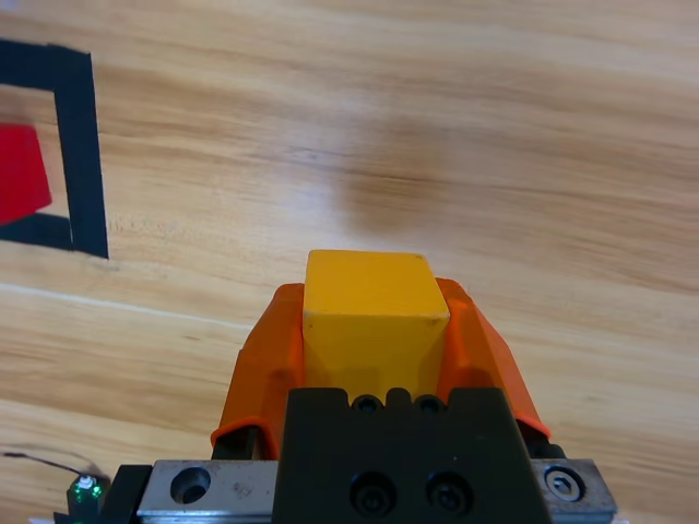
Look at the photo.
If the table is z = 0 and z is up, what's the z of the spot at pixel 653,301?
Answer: 0 millimetres.
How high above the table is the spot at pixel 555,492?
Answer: 148 millimetres.
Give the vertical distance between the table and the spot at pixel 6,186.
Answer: 24 millimetres.
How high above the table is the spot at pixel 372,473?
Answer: 156 millimetres.
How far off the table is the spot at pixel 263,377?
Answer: 126 millimetres.
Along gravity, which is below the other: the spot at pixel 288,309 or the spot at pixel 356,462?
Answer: The spot at pixel 288,309.
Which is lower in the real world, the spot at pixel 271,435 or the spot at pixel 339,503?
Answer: The spot at pixel 271,435.
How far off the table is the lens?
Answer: 204 millimetres.
